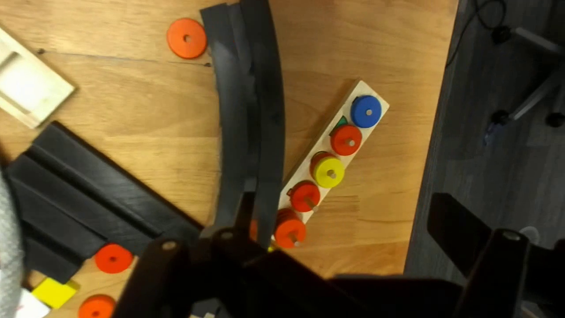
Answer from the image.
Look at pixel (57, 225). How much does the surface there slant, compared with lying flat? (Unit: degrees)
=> 1
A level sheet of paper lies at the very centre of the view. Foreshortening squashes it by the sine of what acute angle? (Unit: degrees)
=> 67
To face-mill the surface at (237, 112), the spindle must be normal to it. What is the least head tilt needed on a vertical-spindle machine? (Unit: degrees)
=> 5
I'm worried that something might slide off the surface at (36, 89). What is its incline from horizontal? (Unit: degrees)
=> 2
